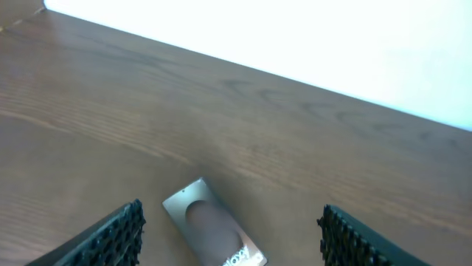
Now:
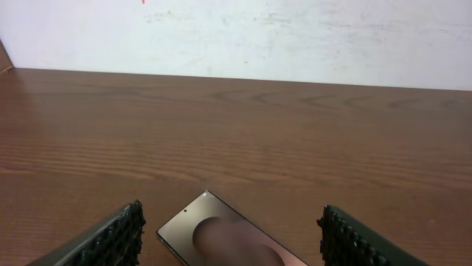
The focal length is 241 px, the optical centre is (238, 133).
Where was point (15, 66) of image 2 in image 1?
[47, 7]
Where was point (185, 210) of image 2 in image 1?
[183, 190]
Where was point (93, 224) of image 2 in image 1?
[116, 186]
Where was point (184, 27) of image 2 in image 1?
[211, 10]
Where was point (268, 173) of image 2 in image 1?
[251, 171]
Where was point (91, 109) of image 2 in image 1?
[116, 76]
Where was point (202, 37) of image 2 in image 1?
[226, 23]
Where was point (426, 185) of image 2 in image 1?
[368, 208]
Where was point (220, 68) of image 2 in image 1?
[237, 54]
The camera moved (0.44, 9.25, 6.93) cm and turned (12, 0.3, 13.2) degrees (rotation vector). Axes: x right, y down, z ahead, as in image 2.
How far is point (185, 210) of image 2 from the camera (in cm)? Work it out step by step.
In image 1: (183, 190)
Lens distortion: small
With the camera's turn undone = (183, 190) rotated by (-12, -0.3, -13.2) degrees = (199, 259)
Shift in y = 259 - 210 = 49 px
Pixels from centre = 259 - 133 = 126 px
Depth = (focal length · move down - pixels from centre · move ahead) / shift = (241 · 9.25 - 126 · 6.93) / 49 = (2229.25 - 873.18) / 49 = 1356.07 / 49 = 27.7 cm
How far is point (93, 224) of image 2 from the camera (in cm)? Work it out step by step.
In image 1: (116, 186)
Lens distortion: small
With the camera's turn undone = (116, 186) rotated by (-12, -0.3, -13.2) degrees = (127, 272)
Shift in y = 272 - 224 = 48 px
Pixels from centre = 272 - 133 = 139 px
Depth = (focal length · move down - pixels from centre · move ahead) / shift = (241 · 9.25 - 139 · 6.93) / 48 = (2229.25 - 963.27) / 48 = 1265.98 / 48 = 26.4 cm
